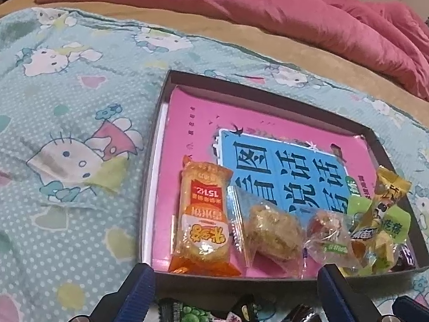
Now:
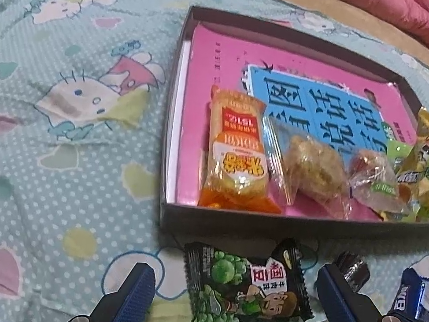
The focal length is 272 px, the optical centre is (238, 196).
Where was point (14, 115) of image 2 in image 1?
[8, 170]
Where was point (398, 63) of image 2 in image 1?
[368, 112]
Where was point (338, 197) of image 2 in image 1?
[293, 258]
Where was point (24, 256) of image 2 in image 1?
[23, 303]
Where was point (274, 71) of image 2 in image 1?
[243, 134]
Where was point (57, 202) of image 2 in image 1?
[51, 259]
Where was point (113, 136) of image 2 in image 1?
[97, 201]
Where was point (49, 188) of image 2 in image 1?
[43, 246]
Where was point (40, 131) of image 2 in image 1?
[32, 189]
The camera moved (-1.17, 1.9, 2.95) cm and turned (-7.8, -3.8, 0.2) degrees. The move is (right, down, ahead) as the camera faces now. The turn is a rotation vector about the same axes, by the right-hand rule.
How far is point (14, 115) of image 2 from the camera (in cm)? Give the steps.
In image 1: (8, 170)
Lens distortion: too large to triangulate
Depth by eye: about 15.9 cm
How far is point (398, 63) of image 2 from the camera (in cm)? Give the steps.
In image 1: (368, 112)
Lens distortion: too large to triangulate
Depth by eye: about 39.4 cm
